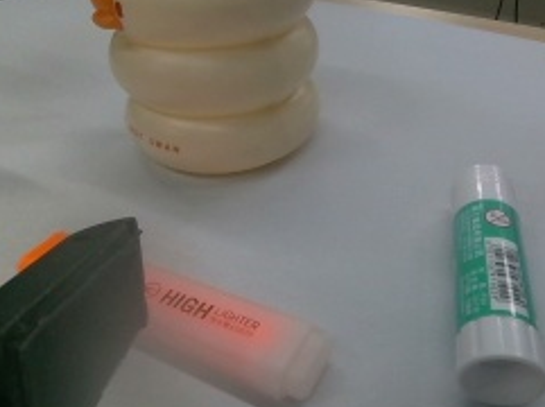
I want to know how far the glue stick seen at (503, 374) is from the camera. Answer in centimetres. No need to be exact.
14
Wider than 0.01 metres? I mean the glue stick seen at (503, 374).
yes
